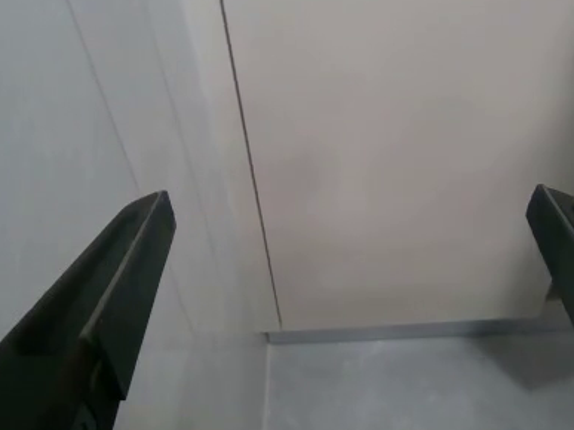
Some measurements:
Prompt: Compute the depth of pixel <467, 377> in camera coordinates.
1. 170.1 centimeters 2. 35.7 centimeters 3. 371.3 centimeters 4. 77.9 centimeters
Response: 4.

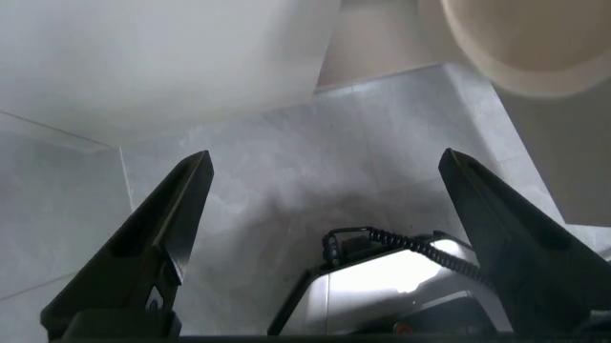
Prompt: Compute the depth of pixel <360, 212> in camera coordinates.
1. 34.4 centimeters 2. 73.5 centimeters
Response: 2.

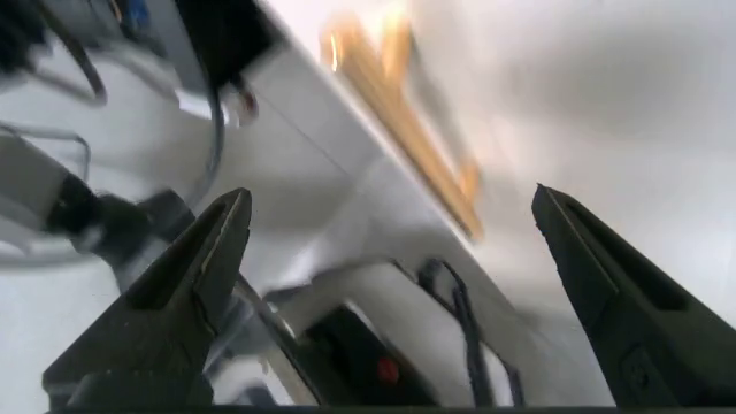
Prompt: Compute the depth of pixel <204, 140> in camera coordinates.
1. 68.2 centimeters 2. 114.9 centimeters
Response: 1.

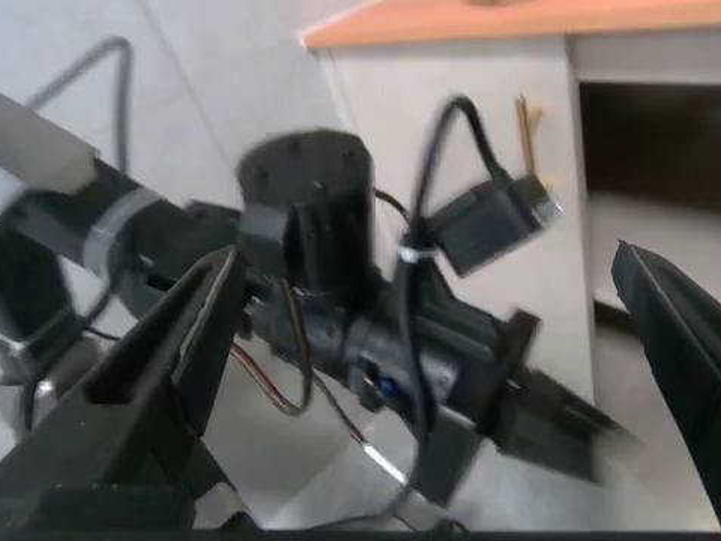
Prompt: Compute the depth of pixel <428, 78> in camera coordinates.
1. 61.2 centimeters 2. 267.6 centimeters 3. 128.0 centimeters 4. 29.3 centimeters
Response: 1.

